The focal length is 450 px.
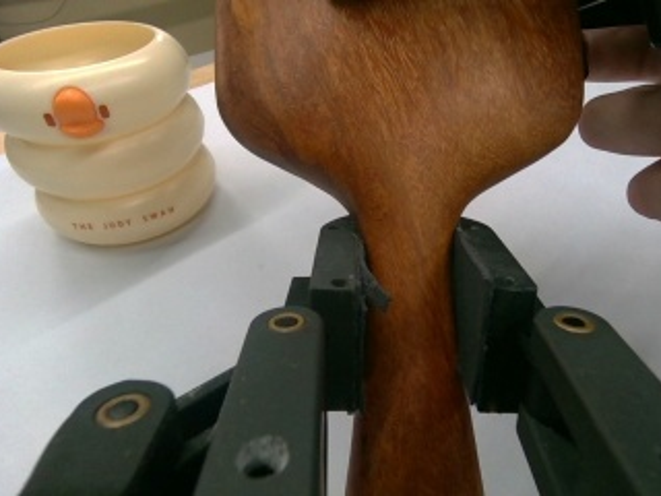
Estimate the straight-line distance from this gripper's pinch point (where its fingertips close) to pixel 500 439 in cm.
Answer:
10.7

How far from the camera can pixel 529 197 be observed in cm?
28.5

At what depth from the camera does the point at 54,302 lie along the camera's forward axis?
24.1cm

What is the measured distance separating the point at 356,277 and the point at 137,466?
0.040 metres

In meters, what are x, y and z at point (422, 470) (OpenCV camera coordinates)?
(0.017, 0.040, 0.080)

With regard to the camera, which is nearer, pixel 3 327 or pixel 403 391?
pixel 403 391

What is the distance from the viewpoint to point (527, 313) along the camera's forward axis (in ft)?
0.223

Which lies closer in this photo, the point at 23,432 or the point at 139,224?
the point at 23,432

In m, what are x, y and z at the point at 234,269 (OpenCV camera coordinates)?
(-0.053, 0.012, 0.252)

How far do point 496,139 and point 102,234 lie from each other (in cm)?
22.9

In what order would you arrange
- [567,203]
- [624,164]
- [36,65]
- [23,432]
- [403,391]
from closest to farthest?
[403,391] < [23,432] < [36,65] < [567,203] < [624,164]

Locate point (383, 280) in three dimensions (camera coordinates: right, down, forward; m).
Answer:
(0.010, 0.006, 0.084)

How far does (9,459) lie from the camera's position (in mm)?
180

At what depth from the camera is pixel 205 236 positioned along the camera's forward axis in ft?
0.903

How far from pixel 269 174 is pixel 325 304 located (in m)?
0.264

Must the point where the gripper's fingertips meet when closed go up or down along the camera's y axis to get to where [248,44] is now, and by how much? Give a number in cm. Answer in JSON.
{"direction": "up", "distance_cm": 4.2}

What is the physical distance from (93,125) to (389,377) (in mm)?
193

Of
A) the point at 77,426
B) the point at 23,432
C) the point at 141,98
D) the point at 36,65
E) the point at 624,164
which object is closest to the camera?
the point at 77,426

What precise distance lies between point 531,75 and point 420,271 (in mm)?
45

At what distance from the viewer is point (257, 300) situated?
0.234 meters

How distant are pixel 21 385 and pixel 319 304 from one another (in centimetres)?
19.7

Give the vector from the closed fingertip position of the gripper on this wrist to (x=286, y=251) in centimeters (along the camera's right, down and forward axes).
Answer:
(-4.2, 0.0, 15.1)

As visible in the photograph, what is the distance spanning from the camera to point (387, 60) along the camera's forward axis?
8.4 cm

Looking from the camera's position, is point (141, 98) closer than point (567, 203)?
Yes

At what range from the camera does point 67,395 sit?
199 mm

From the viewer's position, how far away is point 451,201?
8.5cm

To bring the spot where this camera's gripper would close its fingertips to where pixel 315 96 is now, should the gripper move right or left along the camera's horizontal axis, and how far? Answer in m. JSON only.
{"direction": "left", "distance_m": 0.020}
